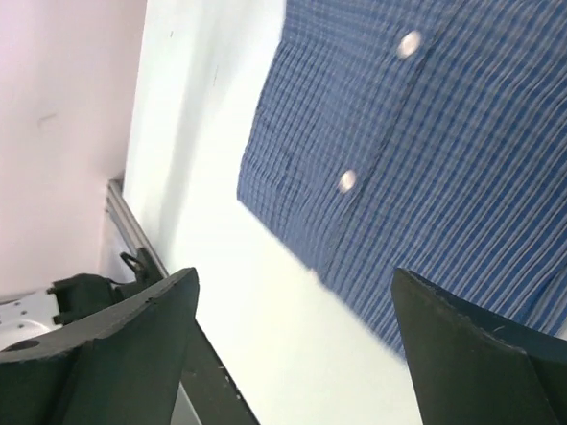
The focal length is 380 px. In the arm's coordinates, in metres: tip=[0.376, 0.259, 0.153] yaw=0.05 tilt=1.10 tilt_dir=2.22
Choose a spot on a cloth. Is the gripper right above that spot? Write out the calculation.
Cloth: at (424, 141)
Going straight down, the gripper lands at: (440, 248)
Error right in the picture ≈ -0.012 m
Error up in the picture ≈ 0.065 m
Picture right, in the arm's axes = (cos(yaw), sin(yaw)) = (cos(0.05), sin(0.05)) = (0.999, 0.050)
Picture up, in the arm's axes = (-sin(yaw), cos(yaw)) = (-0.050, 0.999)
Move = error right * picture right + error up * picture up = -0.012 * (0.999, 0.050) + 0.065 * (-0.050, 0.999) = (-0.015, 0.064) m
New position = tip + move = (0.376, 0.259) + (-0.015, 0.064) = (0.361, 0.323) m
Length of the move = sqrt((-0.015)^2 + 0.064^2) = 0.066 m
Lined up (within 0.02 m)? 0.066 >= 0.02, so no
